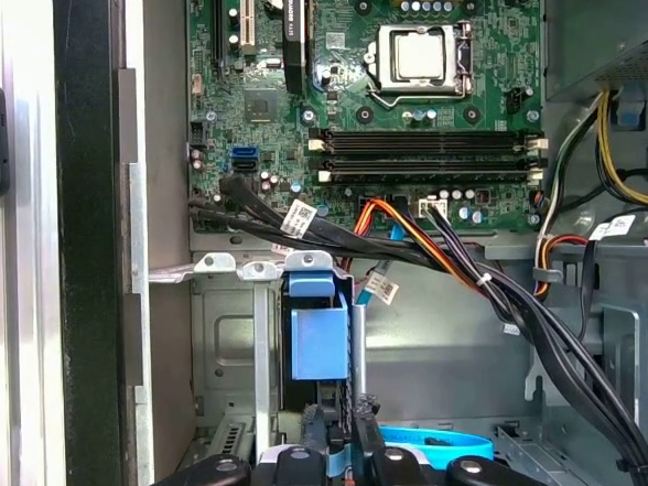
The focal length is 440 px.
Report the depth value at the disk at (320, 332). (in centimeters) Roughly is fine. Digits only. 16
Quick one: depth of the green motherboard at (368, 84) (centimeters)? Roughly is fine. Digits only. 30
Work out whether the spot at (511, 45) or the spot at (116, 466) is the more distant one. spot at (511, 45)
